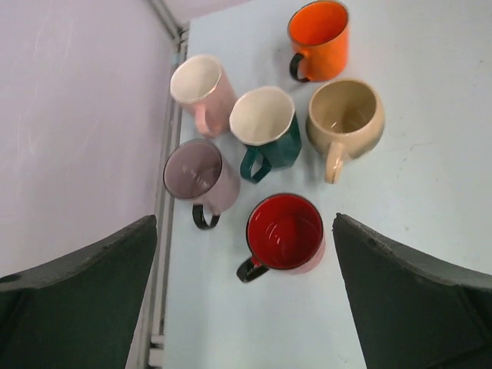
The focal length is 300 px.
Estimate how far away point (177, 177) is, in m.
0.429
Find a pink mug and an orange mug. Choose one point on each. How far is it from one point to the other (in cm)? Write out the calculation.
Pink mug: at (201, 86), depth ≈ 47.8 cm
Orange mug: at (318, 27), depth ≈ 48.2 cm
Gap across the image ≈ 21.3 cm
Depth gap = 48.2 − 47.8 = 0.4 cm
Distance = √(gap across the image² + depth gap²) = √(21.3² + 0.4²) = 21.3 cm
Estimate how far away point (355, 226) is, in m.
0.123
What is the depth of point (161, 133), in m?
0.601
